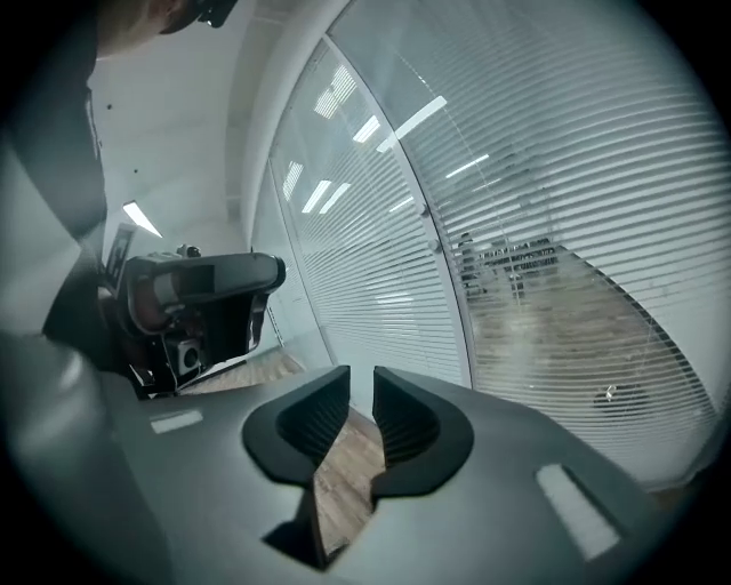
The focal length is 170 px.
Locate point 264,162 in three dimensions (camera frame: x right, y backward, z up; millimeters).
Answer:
(-877, -1164, 1092)

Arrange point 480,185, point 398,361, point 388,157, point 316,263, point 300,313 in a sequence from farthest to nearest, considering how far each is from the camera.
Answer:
1. point 300,313
2. point 316,263
3. point 398,361
4. point 388,157
5. point 480,185

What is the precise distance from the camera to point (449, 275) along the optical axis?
15.66 inches

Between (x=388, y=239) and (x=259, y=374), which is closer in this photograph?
(x=388, y=239)

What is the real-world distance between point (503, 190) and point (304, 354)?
6.167 feet

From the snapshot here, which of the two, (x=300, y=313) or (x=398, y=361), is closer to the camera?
(x=398, y=361)

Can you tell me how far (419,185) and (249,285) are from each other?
44.7cm

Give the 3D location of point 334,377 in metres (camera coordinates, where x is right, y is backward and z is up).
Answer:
(-0.018, -0.090, -0.050)

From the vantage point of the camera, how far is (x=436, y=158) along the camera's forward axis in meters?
0.342

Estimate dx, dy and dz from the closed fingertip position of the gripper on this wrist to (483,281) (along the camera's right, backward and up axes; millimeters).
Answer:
(275, -242, 70)

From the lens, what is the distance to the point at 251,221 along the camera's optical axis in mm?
2045

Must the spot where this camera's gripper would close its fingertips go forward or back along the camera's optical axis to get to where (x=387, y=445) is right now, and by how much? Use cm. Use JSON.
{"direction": "back", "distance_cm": 2.5}

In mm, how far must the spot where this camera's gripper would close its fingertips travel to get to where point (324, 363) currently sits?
1302

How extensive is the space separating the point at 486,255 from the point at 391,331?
39.9 centimetres

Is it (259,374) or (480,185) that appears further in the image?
(259,374)

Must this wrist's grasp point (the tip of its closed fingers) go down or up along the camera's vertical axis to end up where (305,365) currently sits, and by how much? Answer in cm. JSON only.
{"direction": "down", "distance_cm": 79.9}

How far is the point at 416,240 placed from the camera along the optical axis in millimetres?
443

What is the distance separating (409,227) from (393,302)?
0.242m

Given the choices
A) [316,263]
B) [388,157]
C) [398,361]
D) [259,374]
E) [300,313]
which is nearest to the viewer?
[388,157]

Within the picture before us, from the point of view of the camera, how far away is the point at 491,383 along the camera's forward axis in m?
0.373

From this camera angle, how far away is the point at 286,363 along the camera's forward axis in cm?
215.7

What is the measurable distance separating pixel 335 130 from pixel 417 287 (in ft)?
2.224

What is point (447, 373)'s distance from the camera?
1.535 feet

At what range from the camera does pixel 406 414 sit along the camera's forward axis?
7.2 centimetres

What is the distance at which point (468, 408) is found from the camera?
0.187 ft

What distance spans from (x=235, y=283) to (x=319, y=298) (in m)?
0.922

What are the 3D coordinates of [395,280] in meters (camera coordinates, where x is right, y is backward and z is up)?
(0.093, -0.534, 0.027)
